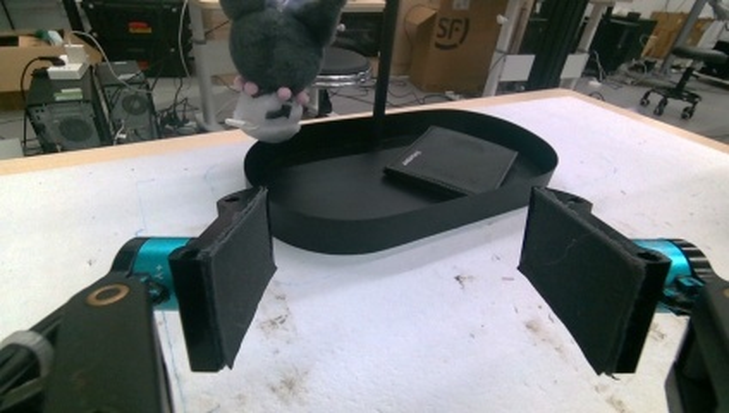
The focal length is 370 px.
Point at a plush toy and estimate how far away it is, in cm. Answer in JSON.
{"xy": [282, 30], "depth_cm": 26.0}
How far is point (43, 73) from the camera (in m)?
1.26
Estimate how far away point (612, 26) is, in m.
3.53
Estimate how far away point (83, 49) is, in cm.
147.5
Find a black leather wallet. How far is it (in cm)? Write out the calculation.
Location: (454, 164)
Edge pixels: (404, 150), (504, 175)
Size in pixels = sqrt((504 - 404)^2 + (175 - 150)^2) = 103 px
Actual size: about 9.5 cm
Depth = focal length * actual size / size in pixels = 370 * 9.5 / 103 = 34.1 cm
